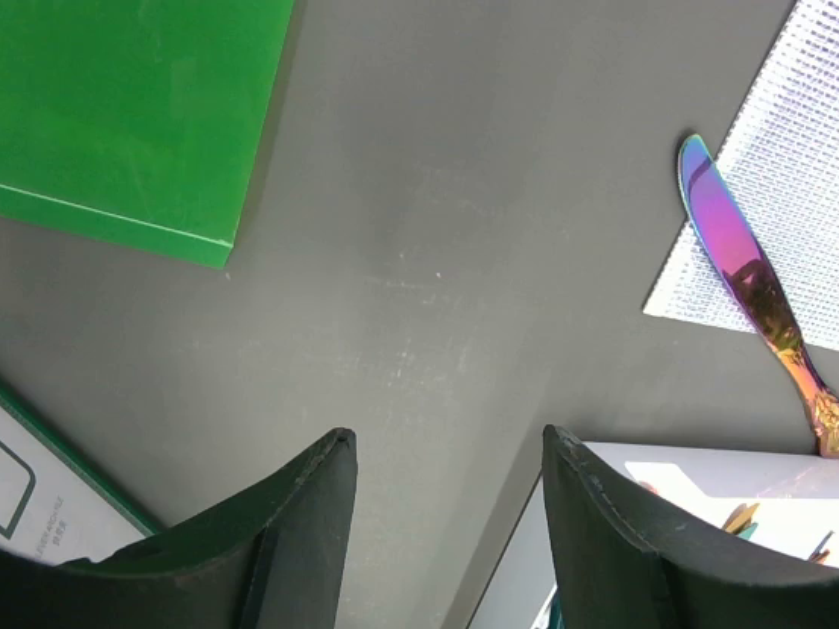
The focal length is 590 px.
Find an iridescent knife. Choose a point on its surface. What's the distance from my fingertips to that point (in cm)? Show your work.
Where the fingertips would meet: at (447, 441), depth ≈ 14.9 cm
Iridescent knife: at (736, 256), depth ≈ 22.5 cm
Forward = object depth − fingertip depth = 22.5 − 14.9 = 7.6 cm
Right of the fingertips ≈ 11.1 cm
Down from the fingertips ≈ -6.0 cm
Straight-line distance = √(forward² + right² + down²) = √(7.6² + 11.1² + (-6.0)²) = 14.7 cm
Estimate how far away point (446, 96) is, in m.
0.167
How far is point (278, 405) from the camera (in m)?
0.202
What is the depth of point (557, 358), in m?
0.229
